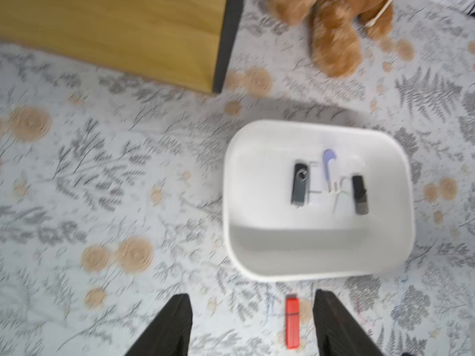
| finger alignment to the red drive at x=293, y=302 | Right by 3 in, down by 8 in. |
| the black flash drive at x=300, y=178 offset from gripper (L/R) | Right by 3 in. |
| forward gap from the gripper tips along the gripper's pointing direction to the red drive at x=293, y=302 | 6 in. |
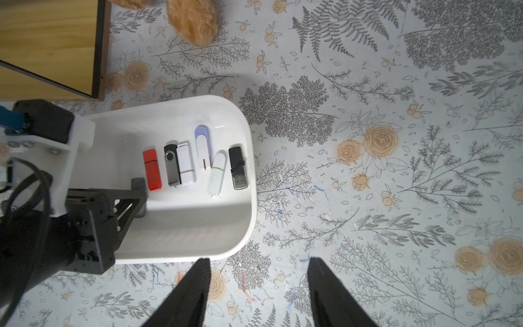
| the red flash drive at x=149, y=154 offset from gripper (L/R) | Left by 6 in. |
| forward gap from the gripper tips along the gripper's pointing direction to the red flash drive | 7 in. |
